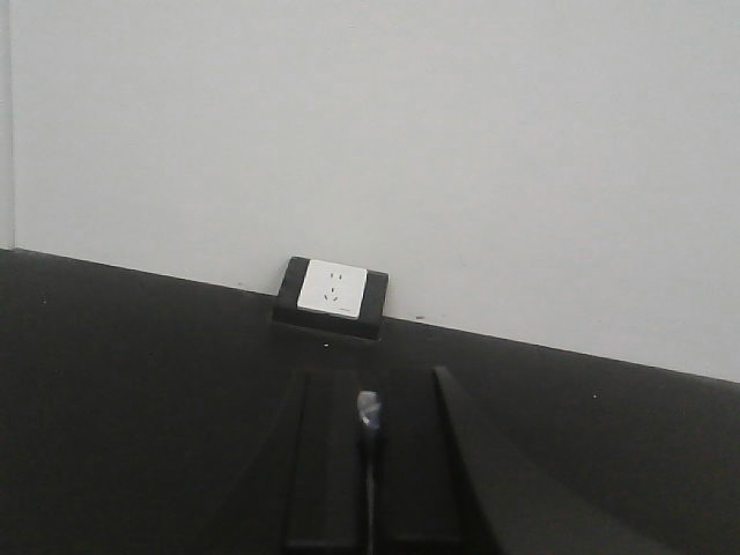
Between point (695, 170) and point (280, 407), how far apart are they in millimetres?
608

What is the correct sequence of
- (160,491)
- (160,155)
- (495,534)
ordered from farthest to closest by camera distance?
(160,155), (160,491), (495,534)

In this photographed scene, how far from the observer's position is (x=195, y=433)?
0.525 m

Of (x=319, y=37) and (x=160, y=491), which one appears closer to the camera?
(x=160, y=491)

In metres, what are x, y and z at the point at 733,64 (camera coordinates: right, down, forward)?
(0.452, -0.243, 0.715)

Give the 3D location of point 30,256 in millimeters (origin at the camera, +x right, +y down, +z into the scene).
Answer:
(-500, -5, 850)

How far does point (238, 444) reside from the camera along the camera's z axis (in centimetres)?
51.9

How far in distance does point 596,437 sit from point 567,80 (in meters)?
0.438

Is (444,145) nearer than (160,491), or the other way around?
(160,491)

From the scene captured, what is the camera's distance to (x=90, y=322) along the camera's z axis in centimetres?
69.0

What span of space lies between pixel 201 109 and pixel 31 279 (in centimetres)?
32.3

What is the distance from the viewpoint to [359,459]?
9.0 cm

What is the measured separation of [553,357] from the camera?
0.811 meters

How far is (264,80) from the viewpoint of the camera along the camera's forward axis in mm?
763

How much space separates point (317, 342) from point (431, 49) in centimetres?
40.6

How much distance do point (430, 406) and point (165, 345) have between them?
2.036 ft

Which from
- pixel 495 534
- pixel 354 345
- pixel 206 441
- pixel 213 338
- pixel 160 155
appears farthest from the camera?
pixel 160 155

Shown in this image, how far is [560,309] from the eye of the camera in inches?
32.65

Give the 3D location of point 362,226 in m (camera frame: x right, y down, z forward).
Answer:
(-0.010, -0.047, 0.813)

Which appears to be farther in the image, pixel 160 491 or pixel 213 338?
pixel 213 338

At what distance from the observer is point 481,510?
7.2cm

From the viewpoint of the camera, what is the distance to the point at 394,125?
76.8 cm

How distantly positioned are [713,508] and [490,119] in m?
0.500
